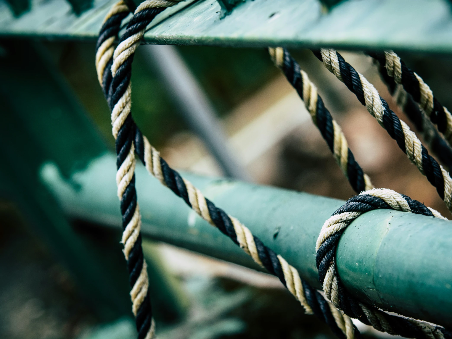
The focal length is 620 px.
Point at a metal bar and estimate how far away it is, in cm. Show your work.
Pixel: (193, 104)
Opposite edges: (155, 44), (243, 179)
Size in pixels = √((243 - 155)² + (179 - 44)²) = 161 px
Actual size ≈ 14.0 cm
Distance = focal length · actual size / size in pixels = 620 · 14.0 / 161 = 53.9 cm
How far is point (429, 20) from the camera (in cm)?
19.0
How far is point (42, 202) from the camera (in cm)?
35.2
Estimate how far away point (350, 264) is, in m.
0.220
